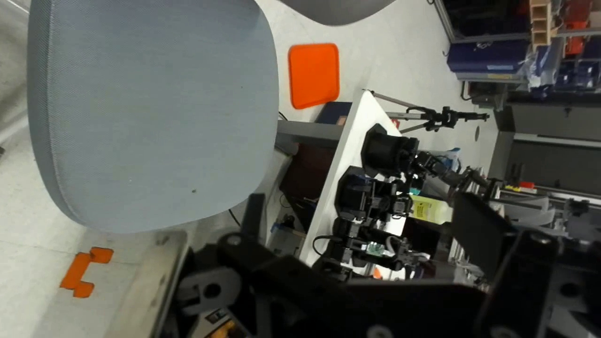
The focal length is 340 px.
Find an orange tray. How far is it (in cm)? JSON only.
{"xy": [313, 66], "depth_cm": 173.4}
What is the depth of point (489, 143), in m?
4.662
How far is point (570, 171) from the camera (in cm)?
420.7
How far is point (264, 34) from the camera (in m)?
0.701
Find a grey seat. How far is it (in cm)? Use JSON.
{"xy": [153, 69], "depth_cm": 55.2}
